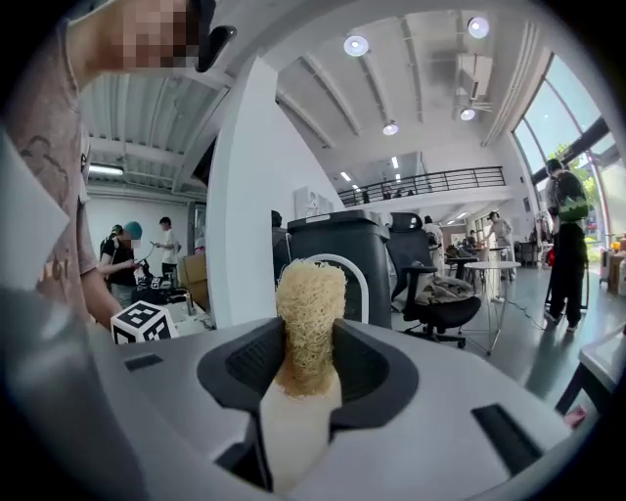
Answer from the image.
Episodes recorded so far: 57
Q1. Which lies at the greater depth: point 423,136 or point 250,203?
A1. point 423,136

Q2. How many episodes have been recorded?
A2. 57 episodes have been recorded so far.

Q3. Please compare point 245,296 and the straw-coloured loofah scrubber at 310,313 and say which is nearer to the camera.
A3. straw-coloured loofah scrubber at 310,313

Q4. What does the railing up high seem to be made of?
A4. The railing seems to be made of dark metal.

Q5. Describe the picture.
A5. A gripper holds a straw-coloured, fibrous scrubber in a bright, high-ceilinged workspace with people, chairs and large windows.

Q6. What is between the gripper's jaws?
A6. A straw-coloured, fibrous scrubber.

